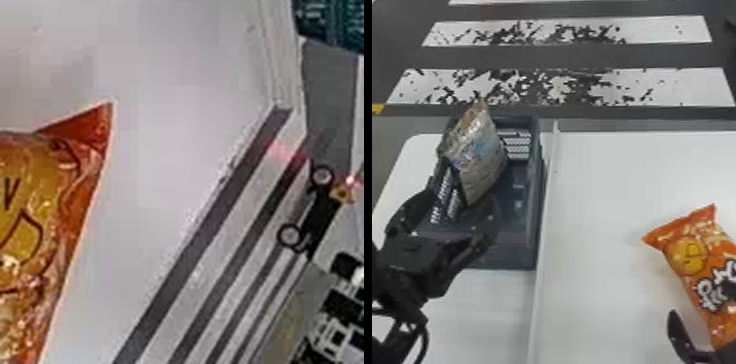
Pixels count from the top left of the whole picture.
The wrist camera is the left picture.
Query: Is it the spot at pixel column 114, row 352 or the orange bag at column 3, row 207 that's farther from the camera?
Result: The spot at pixel column 114, row 352.
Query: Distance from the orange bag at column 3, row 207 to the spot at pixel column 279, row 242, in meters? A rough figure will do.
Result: 4.61 m.
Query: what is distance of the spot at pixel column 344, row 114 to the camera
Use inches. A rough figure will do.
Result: 188 in.
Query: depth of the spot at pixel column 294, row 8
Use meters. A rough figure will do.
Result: 0.52 m.
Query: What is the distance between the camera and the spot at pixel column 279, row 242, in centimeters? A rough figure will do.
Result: 473 cm.
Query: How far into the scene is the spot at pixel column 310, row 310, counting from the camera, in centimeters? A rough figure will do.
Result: 765 cm.
